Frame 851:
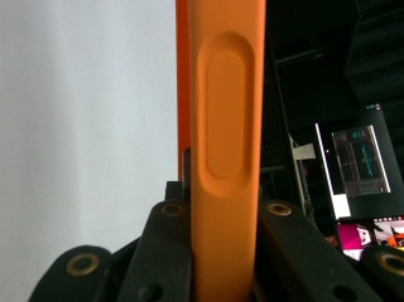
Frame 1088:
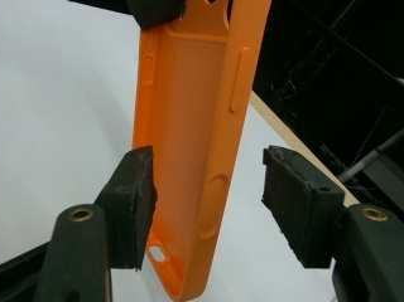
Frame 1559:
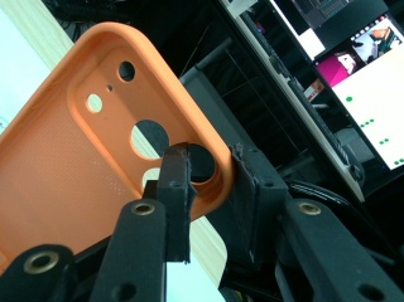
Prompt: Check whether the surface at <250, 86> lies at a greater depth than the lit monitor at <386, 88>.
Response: Yes.

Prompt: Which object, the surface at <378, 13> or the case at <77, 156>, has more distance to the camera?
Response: The farther one is the surface at <378, 13>.

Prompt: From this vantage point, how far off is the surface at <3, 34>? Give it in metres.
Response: 0.251 m.

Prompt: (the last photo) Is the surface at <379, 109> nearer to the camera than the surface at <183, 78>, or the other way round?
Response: The surface at <379, 109> is in front.

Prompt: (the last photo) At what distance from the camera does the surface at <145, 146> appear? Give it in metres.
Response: Roughly 0.362 m.

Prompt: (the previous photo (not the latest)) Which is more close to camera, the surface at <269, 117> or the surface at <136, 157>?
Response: That would be the surface at <136, 157>.

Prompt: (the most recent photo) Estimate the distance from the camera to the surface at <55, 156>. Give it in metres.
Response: 0.123 m.

